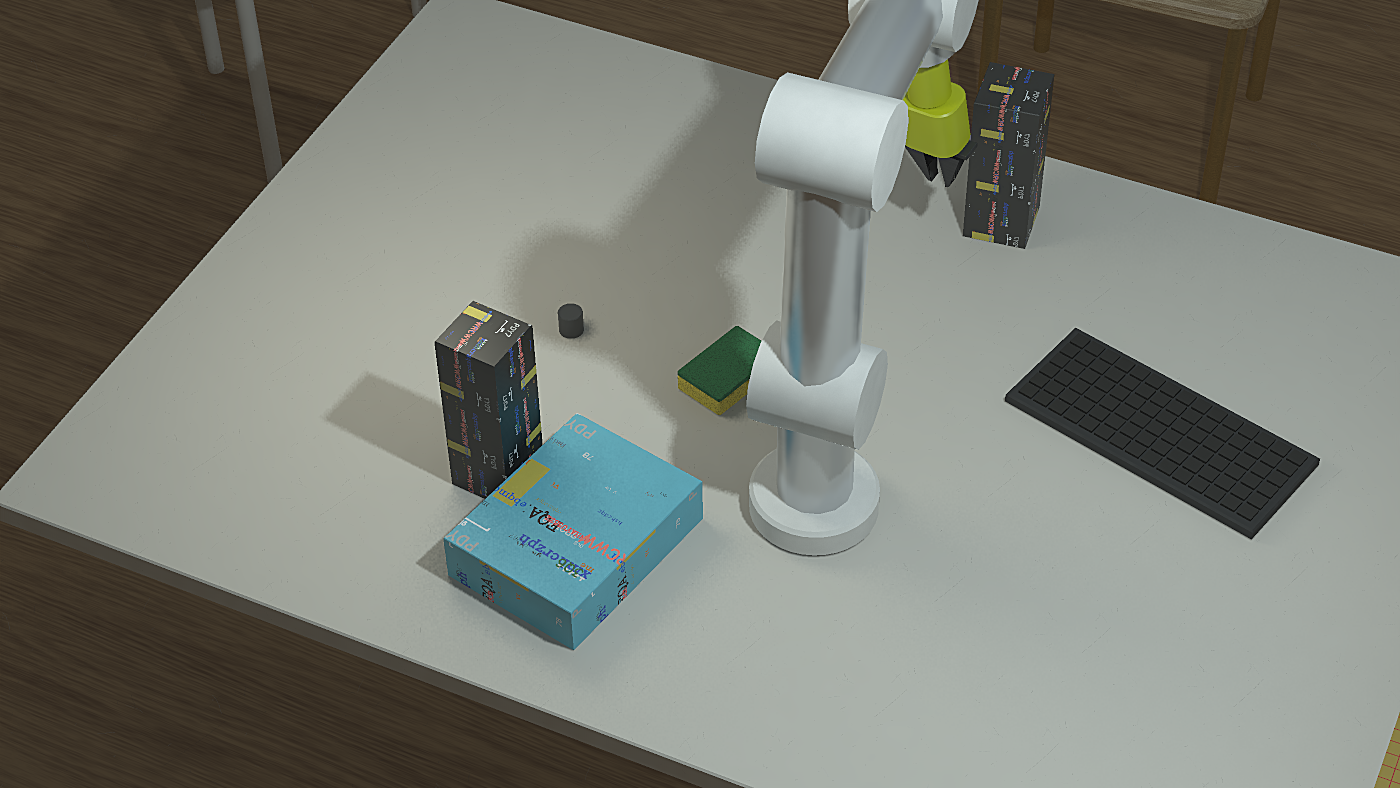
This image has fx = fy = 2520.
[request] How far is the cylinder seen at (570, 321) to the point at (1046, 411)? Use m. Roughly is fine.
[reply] Approx. 0.5 m
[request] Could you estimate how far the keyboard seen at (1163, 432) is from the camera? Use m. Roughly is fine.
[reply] Approx. 2.6 m
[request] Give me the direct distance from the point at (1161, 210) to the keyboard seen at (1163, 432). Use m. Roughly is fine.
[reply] Approx. 0.4 m
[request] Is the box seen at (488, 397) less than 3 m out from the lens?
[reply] Yep
